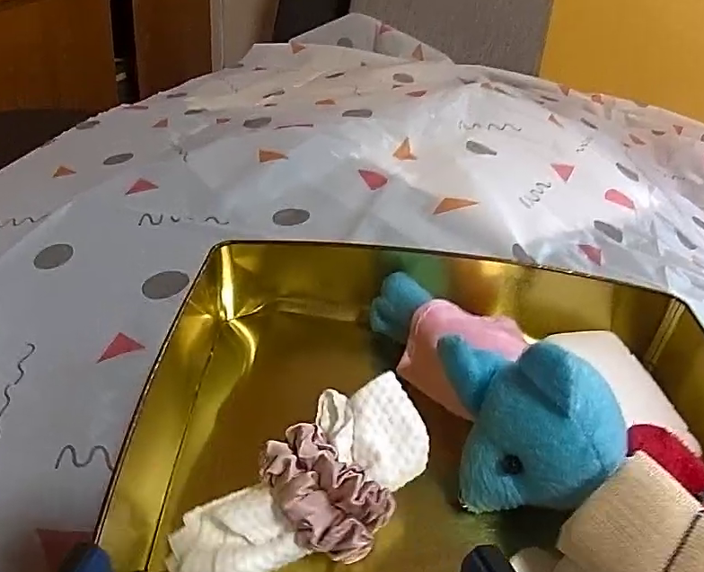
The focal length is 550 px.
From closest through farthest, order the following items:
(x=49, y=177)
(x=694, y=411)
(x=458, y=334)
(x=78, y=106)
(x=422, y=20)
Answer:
1. (x=458, y=334)
2. (x=694, y=411)
3. (x=49, y=177)
4. (x=422, y=20)
5. (x=78, y=106)

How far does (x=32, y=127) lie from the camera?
0.632m

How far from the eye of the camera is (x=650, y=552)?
5.82 inches

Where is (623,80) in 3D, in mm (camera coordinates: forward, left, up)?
(853, -484, 385)

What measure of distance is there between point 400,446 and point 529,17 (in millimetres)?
931

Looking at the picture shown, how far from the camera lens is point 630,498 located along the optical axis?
0.532 feet

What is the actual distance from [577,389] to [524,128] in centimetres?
45.3

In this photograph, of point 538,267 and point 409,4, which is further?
point 409,4

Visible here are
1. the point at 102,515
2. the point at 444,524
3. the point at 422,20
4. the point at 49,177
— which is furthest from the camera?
the point at 422,20

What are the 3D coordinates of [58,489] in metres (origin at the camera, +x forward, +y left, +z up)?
(0.207, 0.130, -0.087)

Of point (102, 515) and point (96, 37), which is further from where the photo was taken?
point (96, 37)

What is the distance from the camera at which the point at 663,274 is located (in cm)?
42.4

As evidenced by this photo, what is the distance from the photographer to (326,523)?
0.176 meters

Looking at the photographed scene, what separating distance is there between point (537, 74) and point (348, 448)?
91.3 cm

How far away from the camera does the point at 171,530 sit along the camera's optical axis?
19.7 centimetres

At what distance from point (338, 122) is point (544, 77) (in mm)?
568

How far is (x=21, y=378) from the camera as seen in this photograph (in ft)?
0.858

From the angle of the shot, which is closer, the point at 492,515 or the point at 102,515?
the point at 102,515

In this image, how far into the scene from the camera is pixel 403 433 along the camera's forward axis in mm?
200

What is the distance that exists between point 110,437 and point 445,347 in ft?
0.523

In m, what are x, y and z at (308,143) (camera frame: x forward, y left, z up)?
(0.496, 0.037, 0.132)

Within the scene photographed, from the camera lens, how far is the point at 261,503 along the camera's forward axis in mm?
184

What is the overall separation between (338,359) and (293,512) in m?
0.121
